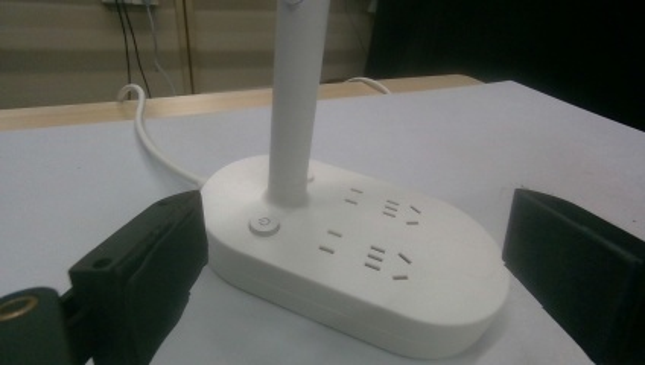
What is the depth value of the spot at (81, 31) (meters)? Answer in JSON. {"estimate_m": 1.090}
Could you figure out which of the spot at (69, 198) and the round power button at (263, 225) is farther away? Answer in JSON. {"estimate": "spot at (69, 198)"}
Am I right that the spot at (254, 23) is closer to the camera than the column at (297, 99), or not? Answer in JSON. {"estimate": false}
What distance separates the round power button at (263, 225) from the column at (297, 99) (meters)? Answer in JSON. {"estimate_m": 0.066}
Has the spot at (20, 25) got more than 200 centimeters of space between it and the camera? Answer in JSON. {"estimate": false}
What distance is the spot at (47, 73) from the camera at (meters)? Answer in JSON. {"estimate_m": 1.097}
